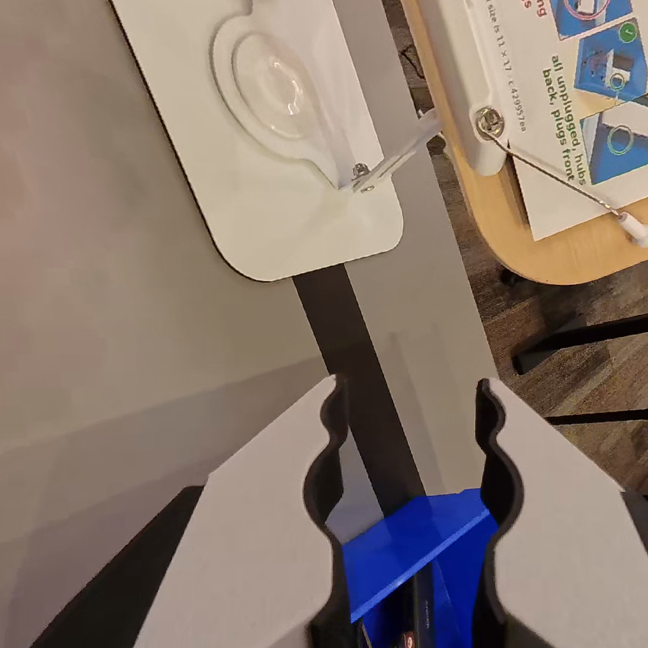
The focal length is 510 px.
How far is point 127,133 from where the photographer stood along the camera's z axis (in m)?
0.330

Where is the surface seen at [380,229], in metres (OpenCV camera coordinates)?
(0.049, -0.067, 0.421)

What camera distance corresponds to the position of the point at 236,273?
346mm

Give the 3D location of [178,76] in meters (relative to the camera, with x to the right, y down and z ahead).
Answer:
(-0.077, -0.134, 0.353)

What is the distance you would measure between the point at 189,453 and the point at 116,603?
23.7 cm

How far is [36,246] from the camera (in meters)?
0.290

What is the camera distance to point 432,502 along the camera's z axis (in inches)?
13.82

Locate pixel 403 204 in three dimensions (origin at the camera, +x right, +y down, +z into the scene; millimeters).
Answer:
(71, -92, 449)

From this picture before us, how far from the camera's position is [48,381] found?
274mm

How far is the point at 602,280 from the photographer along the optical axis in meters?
2.360

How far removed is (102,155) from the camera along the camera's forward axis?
320mm

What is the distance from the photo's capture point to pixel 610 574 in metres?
0.064

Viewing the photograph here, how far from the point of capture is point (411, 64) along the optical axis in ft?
5.856
